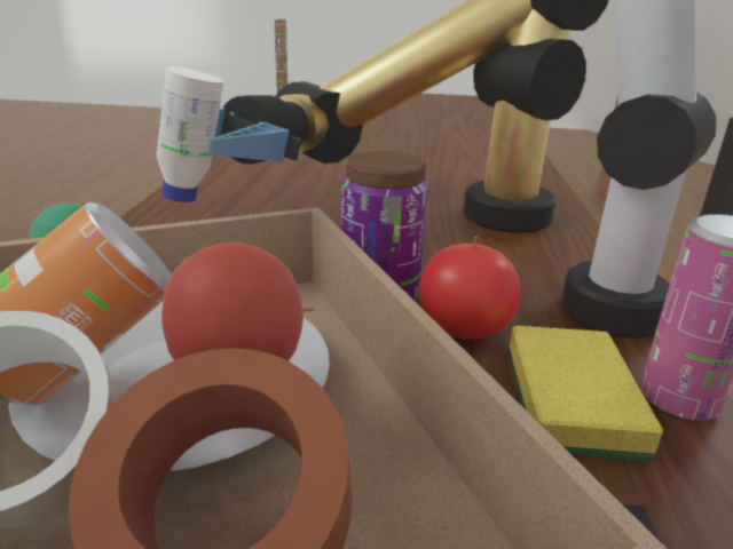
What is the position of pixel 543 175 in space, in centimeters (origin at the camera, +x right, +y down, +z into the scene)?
(28.7, -16.0, 93.3)

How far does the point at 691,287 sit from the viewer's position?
0.362 meters

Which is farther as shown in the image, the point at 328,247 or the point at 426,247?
the point at 426,247

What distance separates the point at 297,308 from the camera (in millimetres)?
313

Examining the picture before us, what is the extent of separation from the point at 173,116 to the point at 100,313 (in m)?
0.209

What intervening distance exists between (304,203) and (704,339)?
0.524 meters

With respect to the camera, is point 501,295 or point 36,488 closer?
point 36,488

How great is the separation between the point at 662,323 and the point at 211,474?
0.308m

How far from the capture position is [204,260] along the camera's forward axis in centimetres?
30.1

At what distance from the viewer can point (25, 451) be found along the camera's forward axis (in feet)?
1.133

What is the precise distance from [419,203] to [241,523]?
285 mm

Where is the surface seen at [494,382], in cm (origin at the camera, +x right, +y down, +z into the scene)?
(6.7, 5.7, 30.3)

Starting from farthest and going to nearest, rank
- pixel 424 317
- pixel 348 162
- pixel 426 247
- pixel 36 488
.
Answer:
pixel 426 247
pixel 348 162
pixel 424 317
pixel 36 488

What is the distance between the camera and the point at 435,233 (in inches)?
27.14

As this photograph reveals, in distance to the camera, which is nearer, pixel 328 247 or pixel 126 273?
pixel 126 273

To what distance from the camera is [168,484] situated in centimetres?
32.6

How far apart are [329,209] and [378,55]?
7.83 inches

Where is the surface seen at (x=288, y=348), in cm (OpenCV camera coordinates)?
(-4.2, 4.0, 30.9)

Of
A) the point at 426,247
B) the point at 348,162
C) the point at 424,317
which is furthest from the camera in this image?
the point at 426,247

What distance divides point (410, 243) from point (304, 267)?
11.4 cm

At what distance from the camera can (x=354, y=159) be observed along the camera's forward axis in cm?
49.1

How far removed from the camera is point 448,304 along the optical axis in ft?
1.456

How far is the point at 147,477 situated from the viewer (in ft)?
0.878
